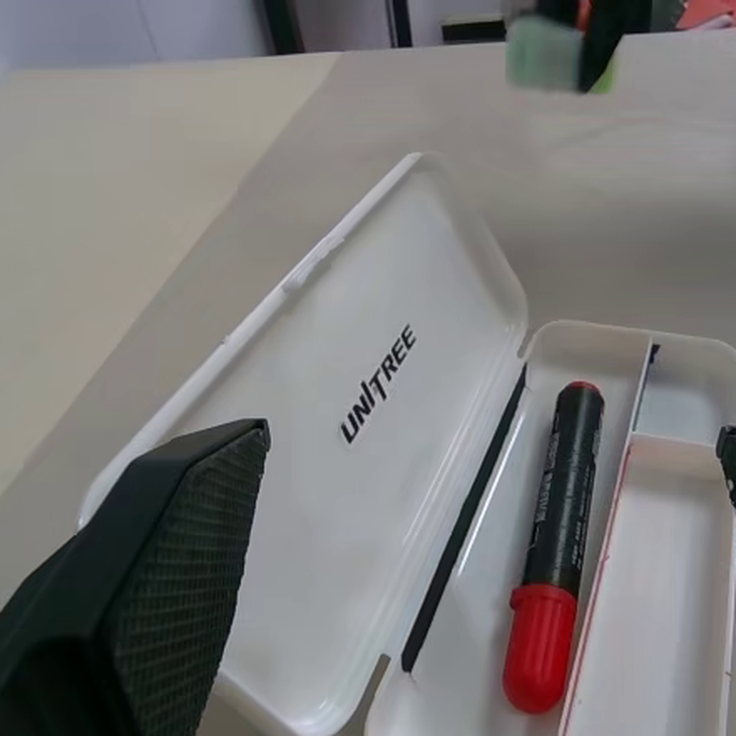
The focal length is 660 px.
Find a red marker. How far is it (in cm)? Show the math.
Location: (551, 541)
Endpoints: (531, 544), (584, 551)
Size in the image = √((584 − 531)² + (551 − 544)²) = 53 px
Real size ≈ 1.7 cm
Depth = focal length × real size / size in the image = 660 × 1.7 / 53 = 21.2 cm
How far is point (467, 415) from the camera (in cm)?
25.2
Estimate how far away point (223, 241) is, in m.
0.415
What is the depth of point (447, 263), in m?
0.257
